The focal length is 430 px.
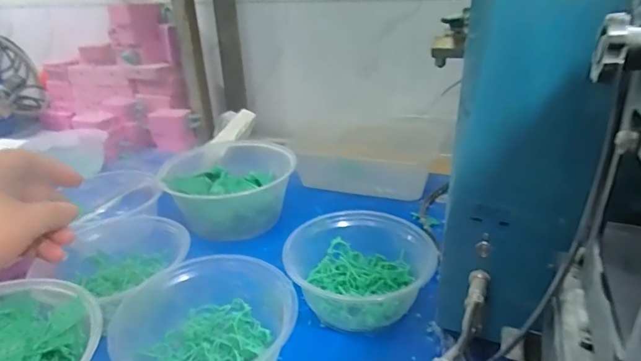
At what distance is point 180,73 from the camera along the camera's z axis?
81.0 centimetres

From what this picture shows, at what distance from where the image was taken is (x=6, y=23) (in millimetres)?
997

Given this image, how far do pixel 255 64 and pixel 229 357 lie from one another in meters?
0.593

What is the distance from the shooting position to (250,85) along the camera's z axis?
2.684ft

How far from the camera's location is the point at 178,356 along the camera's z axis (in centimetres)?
34.3

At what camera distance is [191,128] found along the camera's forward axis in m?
0.807

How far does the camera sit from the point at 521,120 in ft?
0.862

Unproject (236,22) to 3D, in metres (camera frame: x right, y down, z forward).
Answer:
(-0.150, -0.282, 0.763)

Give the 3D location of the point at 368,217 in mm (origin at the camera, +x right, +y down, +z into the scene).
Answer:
(48, 37, 426)

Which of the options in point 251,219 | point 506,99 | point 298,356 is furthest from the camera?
point 251,219

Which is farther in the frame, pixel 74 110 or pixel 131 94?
pixel 74 110

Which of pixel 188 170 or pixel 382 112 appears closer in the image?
pixel 188 170

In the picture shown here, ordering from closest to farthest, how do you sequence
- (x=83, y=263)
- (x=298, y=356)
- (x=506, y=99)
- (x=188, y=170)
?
1. (x=506, y=99)
2. (x=298, y=356)
3. (x=83, y=263)
4. (x=188, y=170)

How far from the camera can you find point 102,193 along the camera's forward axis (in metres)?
0.627

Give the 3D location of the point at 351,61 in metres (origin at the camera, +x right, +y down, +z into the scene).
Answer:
(0.055, -0.210, 0.749)

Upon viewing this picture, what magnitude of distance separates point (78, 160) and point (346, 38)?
1.623 ft

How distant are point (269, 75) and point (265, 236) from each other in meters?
0.387

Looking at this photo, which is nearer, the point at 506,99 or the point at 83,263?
the point at 506,99

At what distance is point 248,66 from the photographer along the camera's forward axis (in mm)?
803

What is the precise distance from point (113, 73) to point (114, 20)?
0.113 meters

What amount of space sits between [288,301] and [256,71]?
568 mm

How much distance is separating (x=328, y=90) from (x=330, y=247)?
41.6 cm

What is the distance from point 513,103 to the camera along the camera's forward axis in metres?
0.261
